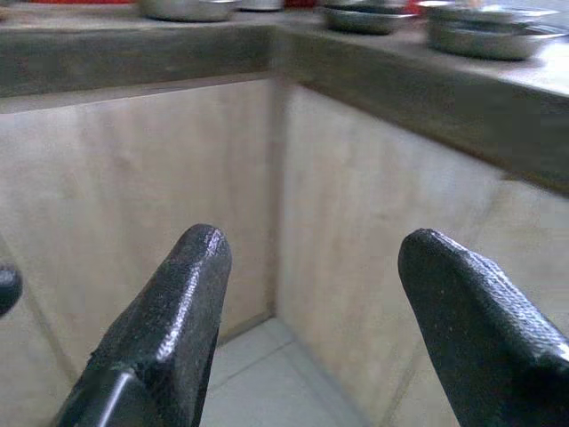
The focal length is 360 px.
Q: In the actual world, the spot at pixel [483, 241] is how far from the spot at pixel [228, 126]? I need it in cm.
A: 43.9
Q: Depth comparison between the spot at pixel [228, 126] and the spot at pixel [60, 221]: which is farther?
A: spot at pixel [228, 126]
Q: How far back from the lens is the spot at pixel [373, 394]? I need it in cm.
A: 75.4
